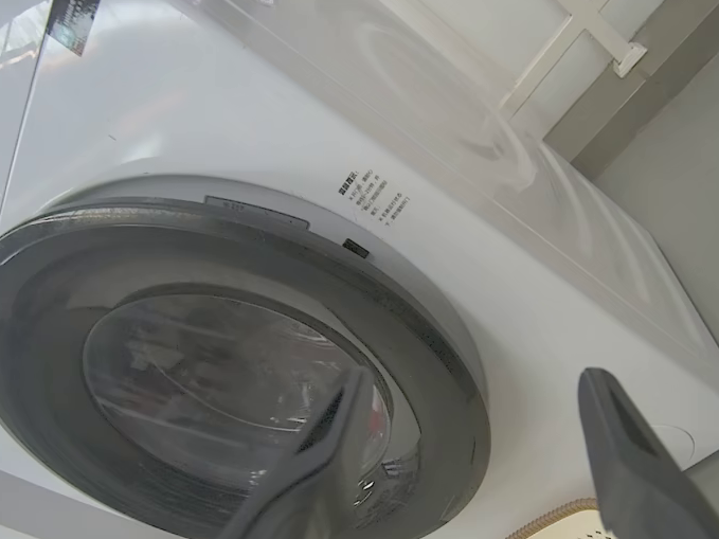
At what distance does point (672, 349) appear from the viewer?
1.465ft

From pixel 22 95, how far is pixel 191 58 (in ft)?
0.418

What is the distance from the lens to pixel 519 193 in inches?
19.72

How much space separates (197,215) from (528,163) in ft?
1.347

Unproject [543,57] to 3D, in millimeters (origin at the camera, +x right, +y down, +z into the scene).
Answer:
(416, -481, 1186)

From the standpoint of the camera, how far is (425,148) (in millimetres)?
427

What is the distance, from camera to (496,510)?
0.575 m

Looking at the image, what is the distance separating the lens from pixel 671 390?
1.456 ft

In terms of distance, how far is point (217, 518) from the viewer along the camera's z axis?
60.8cm

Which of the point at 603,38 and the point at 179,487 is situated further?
the point at 603,38

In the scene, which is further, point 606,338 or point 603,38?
point 603,38

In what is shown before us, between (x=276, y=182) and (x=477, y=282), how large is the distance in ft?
0.555

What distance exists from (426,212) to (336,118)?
89mm

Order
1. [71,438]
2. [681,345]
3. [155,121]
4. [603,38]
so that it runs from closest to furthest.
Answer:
1. [155,121]
2. [681,345]
3. [71,438]
4. [603,38]

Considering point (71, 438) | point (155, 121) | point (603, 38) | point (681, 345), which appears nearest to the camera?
point (155, 121)

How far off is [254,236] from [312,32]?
0.637ft

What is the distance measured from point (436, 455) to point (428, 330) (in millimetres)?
161

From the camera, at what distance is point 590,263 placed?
0.482 metres

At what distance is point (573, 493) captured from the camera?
54.0 centimetres

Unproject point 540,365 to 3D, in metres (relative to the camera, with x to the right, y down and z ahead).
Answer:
(0.165, 0.087, 0.453)

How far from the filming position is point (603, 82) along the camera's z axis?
3.984 ft

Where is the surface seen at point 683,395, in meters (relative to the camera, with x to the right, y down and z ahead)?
(0.311, 0.119, 0.446)
